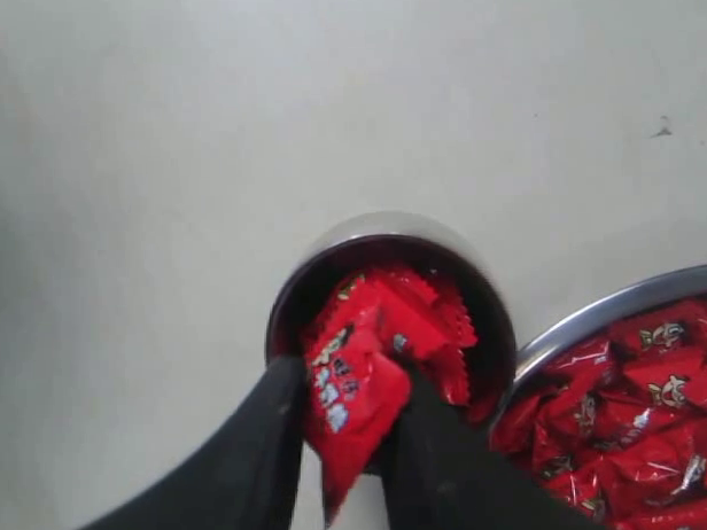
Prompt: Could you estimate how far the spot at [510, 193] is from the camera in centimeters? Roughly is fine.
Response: 22cm

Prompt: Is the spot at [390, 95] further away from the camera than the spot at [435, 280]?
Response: yes

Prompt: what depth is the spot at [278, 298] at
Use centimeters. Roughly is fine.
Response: 16cm

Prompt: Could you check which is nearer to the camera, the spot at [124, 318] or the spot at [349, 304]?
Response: the spot at [349, 304]

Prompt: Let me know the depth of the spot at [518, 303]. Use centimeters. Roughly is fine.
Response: 23cm

